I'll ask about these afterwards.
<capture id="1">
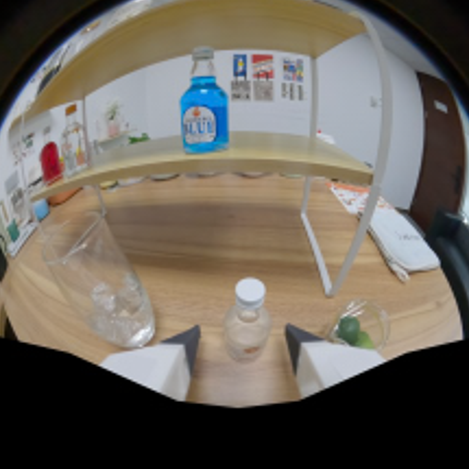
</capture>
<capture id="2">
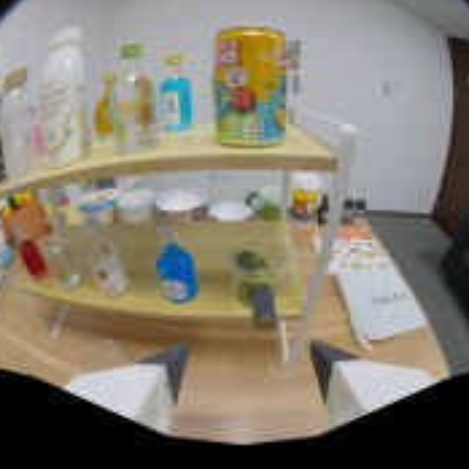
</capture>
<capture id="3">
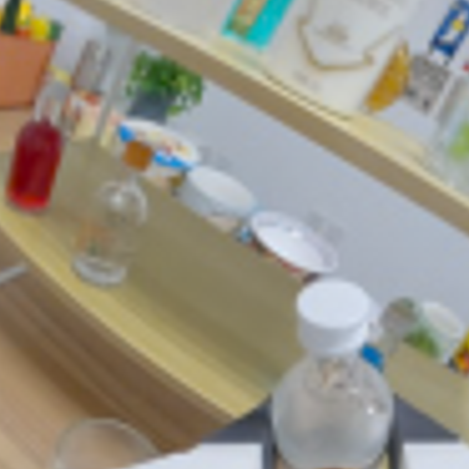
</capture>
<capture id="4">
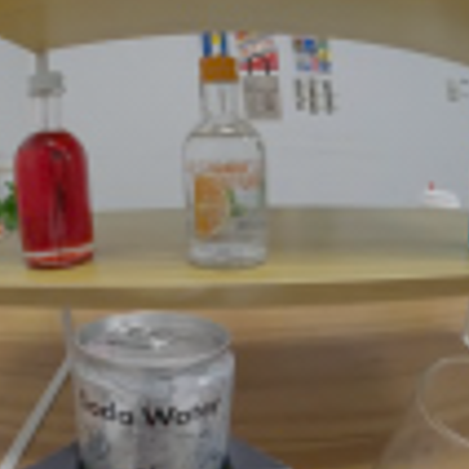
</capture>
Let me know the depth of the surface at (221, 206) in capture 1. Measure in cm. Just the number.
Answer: 40.5
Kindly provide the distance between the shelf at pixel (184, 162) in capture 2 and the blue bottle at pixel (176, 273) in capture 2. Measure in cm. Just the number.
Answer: 12.2
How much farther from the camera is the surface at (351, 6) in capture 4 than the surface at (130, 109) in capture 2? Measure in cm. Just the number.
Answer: 8.2
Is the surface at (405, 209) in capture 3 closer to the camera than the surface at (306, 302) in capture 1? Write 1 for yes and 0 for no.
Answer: 0
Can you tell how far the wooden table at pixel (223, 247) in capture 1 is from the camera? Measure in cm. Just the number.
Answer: 29.3
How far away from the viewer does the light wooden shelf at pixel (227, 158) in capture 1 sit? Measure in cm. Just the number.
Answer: 12.7
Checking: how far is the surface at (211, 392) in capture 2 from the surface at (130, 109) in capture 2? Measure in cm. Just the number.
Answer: 37.2
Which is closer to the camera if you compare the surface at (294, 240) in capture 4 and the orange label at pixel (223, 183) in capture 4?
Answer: orange label at pixel (223, 183) in capture 4
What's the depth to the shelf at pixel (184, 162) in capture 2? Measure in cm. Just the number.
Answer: 15.2
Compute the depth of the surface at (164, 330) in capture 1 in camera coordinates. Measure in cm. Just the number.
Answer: 18.1
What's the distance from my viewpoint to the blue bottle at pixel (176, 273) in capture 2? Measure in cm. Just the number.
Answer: 23.3
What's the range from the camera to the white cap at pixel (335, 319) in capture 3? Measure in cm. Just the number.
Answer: 8.8
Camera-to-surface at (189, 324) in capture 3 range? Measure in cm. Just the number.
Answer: 29.6
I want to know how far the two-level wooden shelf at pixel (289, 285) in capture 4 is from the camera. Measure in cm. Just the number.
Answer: 16.1
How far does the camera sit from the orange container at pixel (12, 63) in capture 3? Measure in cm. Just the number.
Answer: 69.0
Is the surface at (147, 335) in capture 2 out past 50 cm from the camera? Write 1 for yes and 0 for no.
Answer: 0
